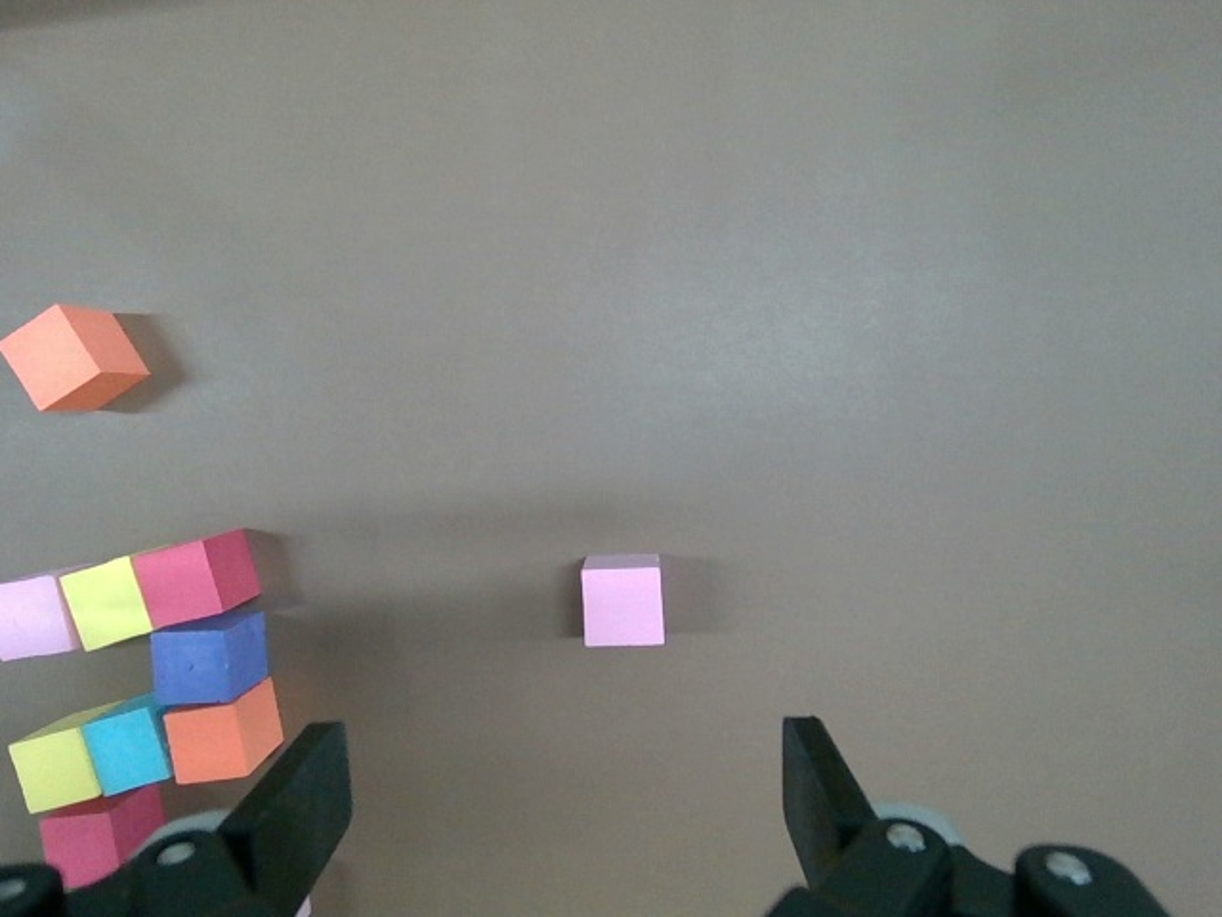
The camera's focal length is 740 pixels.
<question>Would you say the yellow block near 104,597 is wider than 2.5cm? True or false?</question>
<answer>true</answer>
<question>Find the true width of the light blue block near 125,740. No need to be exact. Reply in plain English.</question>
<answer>6cm, roughly.</answer>
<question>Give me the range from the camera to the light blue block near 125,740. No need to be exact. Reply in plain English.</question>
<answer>59cm from the camera.</answer>
